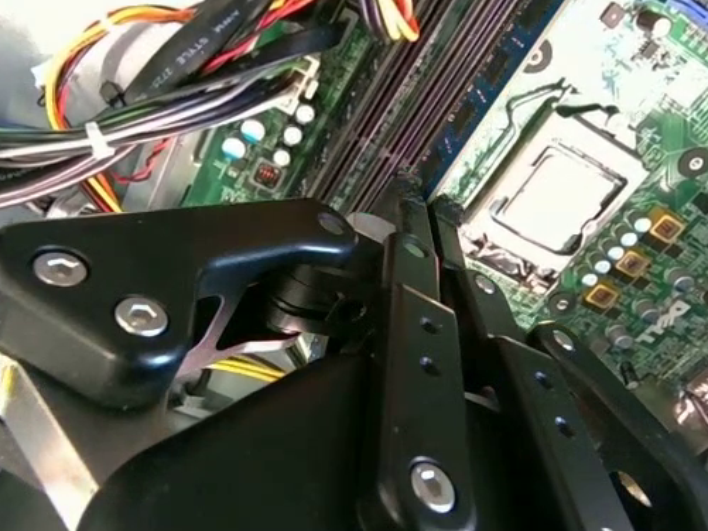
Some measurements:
Is the spot at pixel column 695, row 204 farther from the camera than the spot at pixel column 592, row 407, or is it the other way around? -> the spot at pixel column 695, row 204
Is the spot at pixel column 625, row 3 farther from the camera than the spot at pixel column 551, row 245, or is it the other way around? -> the spot at pixel column 551, row 245
Is the spot at pixel column 471, row 74 farther from the camera than the spot at pixel column 468, row 454, or is it the other way around? -> the spot at pixel column 471, row 74
How much distance separates the camera from the spot at pixel column 233, row 57? -> 0.132m
How far from the spot at pixel column 592, row 407 is the spot at pixel column 625, row 3? -> 0.130m
Work out how far the spot at pixel column 233, row 57 is from the spot at pixel column 695, row 204. -> 0.176m
